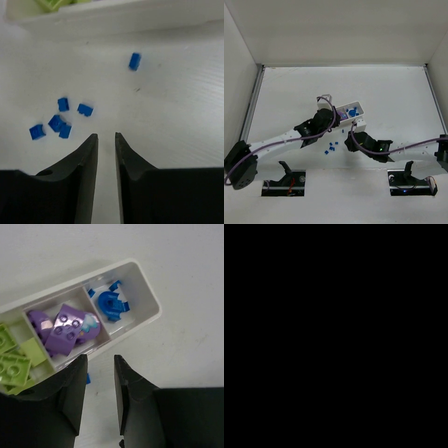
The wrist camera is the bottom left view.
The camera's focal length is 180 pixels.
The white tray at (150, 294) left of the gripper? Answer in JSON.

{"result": false}

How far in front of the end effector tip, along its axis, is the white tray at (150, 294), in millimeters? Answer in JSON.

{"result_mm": 146}

